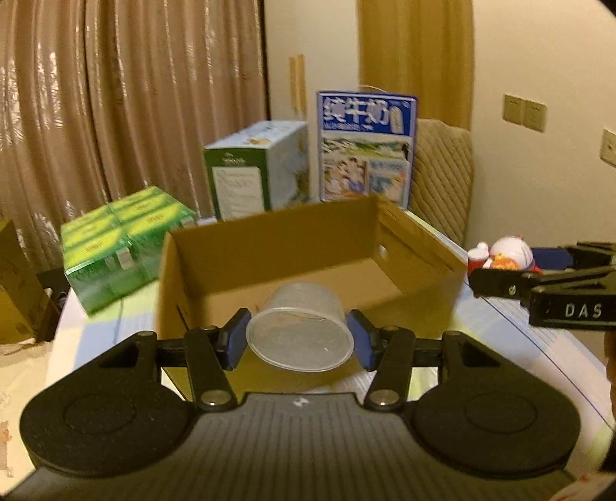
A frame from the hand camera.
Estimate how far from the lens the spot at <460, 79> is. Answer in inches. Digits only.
29.3
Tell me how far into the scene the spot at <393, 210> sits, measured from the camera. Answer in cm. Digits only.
41.4
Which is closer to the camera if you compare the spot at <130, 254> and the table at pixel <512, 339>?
table at pixel <512, 339>
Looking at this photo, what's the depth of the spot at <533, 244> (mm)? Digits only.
740
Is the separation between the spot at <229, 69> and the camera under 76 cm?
no
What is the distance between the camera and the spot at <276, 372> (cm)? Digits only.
26.0
